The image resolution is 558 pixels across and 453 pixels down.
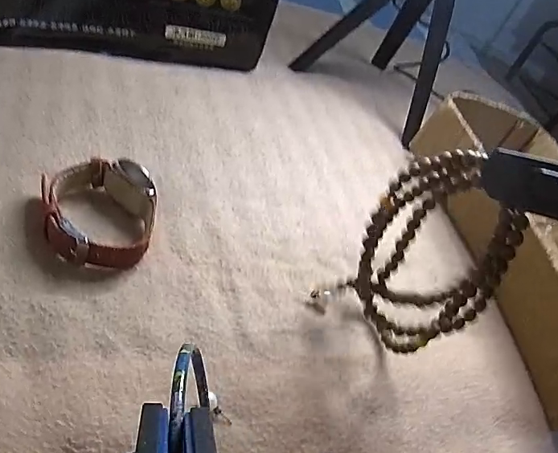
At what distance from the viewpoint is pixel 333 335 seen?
25.6 cm

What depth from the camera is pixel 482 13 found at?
195.1 centimetres

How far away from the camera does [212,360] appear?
217mm

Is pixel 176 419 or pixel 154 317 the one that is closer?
pixel 176 419

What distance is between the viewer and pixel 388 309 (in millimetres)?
283

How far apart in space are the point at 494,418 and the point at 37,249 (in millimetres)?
277

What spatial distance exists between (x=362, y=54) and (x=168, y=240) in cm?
36.3

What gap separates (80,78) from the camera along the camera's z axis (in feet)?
1.01

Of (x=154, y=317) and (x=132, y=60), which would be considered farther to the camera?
(x=132, y=60)

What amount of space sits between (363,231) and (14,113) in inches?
9.05

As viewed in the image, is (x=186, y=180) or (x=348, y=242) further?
(x=348, y=242)

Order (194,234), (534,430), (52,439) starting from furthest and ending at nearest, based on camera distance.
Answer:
(534,430), (194,234), (52,439)

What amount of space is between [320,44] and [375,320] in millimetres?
265

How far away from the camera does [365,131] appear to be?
16.05 inches

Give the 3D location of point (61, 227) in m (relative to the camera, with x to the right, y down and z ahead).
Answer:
(-0.098, -0.001, 0.210)

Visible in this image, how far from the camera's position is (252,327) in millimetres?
239

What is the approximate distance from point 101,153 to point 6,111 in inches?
2.66

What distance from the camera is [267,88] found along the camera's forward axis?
0.39 metres

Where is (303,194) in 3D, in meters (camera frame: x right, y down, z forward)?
(0.016, -0.020, 0.318)

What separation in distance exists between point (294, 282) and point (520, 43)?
93.70 inches

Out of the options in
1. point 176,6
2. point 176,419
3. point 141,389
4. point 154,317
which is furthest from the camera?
point 176,6

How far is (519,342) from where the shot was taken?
1.039 ft

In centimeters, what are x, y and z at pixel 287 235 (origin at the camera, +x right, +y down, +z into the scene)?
(0.5, 0.5, 28.8)
